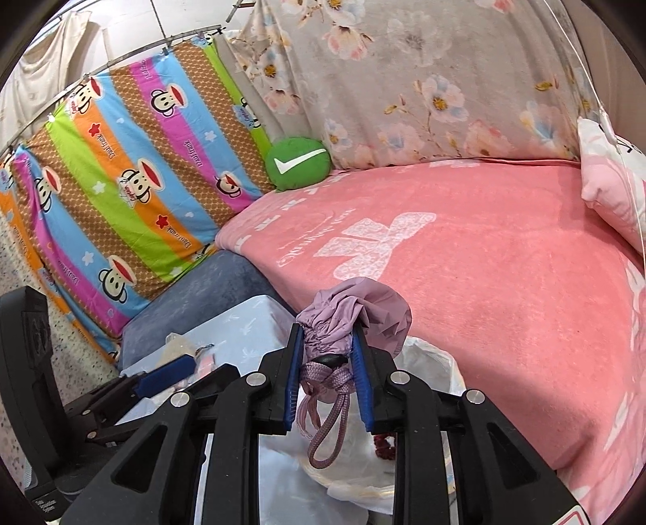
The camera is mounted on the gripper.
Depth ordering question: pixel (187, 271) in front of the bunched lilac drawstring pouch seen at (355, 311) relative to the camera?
Nope.
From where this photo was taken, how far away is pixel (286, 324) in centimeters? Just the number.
58.0
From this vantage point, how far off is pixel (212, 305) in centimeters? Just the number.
84.8
